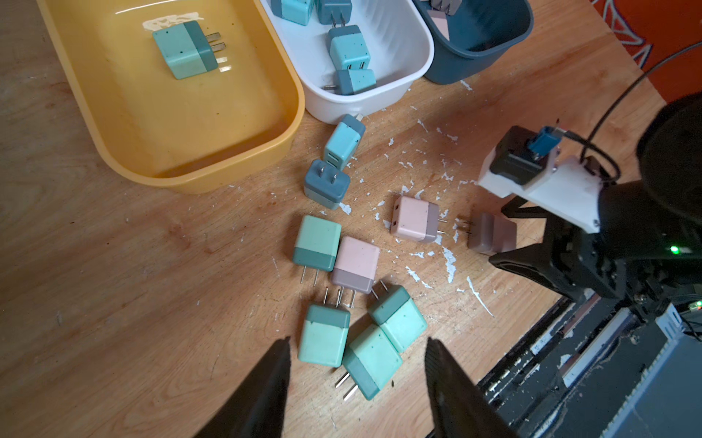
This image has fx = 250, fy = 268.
**Suppose the teal plug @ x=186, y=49 gets nudged to the right in the picture; would it end up more centred?**
yes

**Pushing it away from the image centre, which direction does the teal plug go: left or right?**
left

**Does moving the yellow tray @ x=188, y=134 to the image centre require decreasing its x-coordinate?**
no

